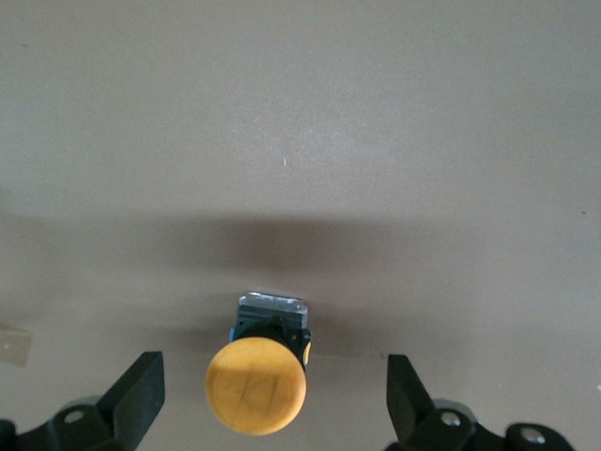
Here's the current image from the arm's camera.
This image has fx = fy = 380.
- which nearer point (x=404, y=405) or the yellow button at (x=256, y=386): Point (x=404, y=405)
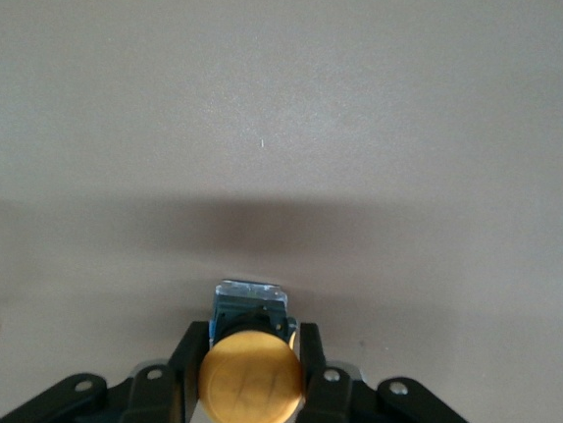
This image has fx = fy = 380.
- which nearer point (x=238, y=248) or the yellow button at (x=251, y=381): The yellow button at (x=251, y=381)
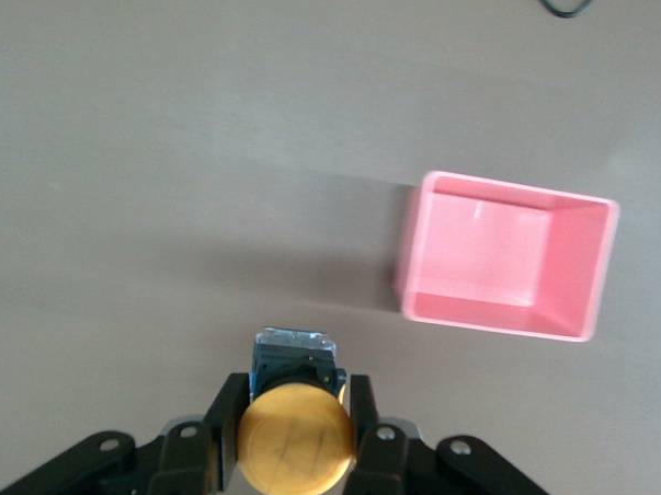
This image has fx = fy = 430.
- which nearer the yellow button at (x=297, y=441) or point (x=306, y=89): The yellow button at (x=297, y=441)
